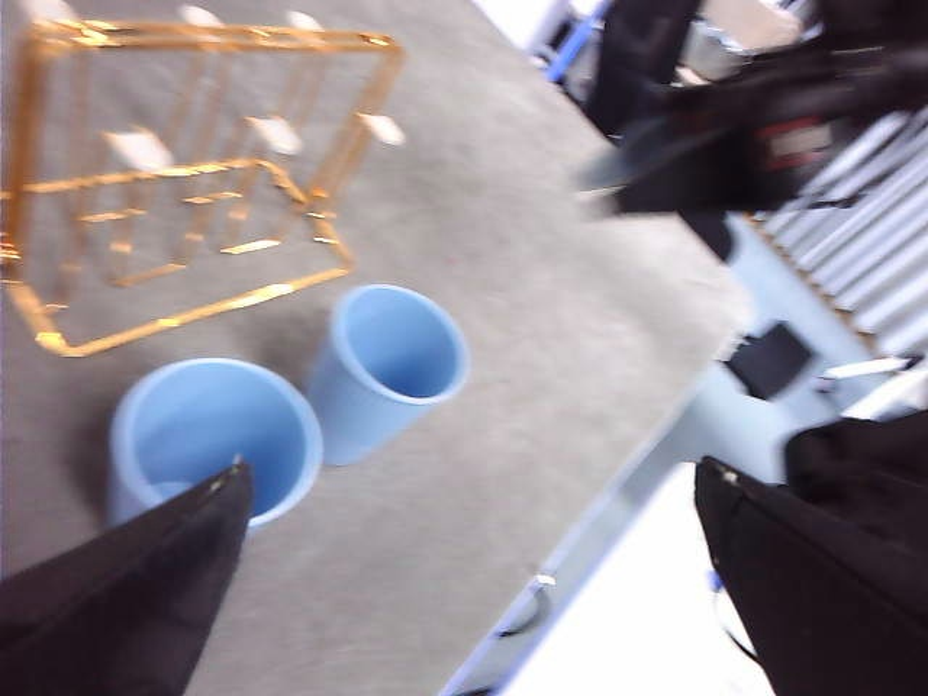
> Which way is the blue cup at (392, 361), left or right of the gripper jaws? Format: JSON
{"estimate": "left"}
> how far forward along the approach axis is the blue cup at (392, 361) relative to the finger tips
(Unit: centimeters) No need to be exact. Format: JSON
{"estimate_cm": 29}
